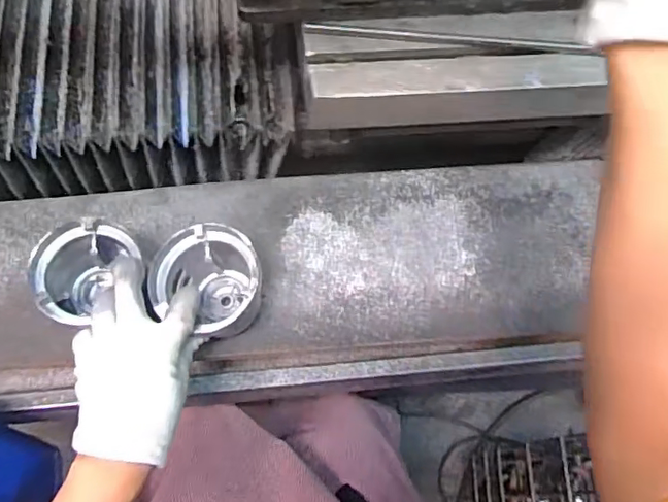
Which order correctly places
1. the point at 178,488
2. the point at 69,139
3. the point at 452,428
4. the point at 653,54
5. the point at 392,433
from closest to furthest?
the point at 653,54, the point at 69,139, the point at 178,488, the point at 392,433, the point at 452,428

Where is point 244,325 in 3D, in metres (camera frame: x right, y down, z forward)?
(-0.083, 0.067, 0.535)

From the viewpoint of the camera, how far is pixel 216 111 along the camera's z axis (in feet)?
1.781

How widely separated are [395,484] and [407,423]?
503 millimetres

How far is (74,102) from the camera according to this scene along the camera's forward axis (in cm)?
51.6

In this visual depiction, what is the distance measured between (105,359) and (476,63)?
38.0 cm

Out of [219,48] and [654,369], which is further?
[219,48]

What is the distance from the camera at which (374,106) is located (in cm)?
49.2

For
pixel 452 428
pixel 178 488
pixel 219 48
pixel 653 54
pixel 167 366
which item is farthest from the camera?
pixel 452 428

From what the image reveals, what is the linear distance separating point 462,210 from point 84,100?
0.393 meters

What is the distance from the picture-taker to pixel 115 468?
1.330ft

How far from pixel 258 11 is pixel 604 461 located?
40.3cm

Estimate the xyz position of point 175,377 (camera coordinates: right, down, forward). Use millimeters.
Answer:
(-116, 91, 424)

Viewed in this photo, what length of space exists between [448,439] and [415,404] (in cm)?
8.6

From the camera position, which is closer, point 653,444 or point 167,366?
point 653,444

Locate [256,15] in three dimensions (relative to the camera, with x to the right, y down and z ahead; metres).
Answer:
(-0.067, -0.202, 0.482)

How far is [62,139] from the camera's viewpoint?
0.500 meters

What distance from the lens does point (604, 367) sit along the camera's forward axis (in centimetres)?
33.5

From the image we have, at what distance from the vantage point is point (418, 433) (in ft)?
3.876

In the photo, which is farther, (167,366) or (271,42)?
(271,42)

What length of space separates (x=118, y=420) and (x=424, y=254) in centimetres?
32.6

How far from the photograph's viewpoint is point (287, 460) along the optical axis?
67.5 centimetres

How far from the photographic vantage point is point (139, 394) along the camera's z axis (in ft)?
1.352
